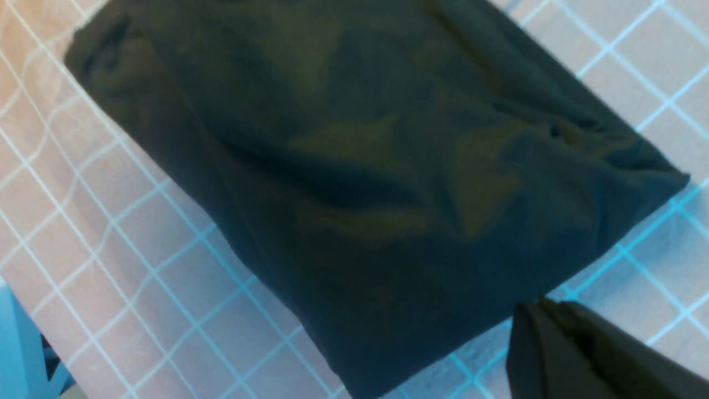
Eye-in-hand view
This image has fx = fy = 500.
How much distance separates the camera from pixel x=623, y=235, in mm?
~290 millimetres
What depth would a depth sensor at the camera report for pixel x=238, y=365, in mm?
~340 millimetres
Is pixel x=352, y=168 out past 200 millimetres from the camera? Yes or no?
yes
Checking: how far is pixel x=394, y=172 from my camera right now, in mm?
~301 millimetres
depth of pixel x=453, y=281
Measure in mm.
~296 millimetres
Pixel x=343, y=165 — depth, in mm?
~304 millimetres
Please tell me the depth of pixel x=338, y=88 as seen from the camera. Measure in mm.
~319 millimetres
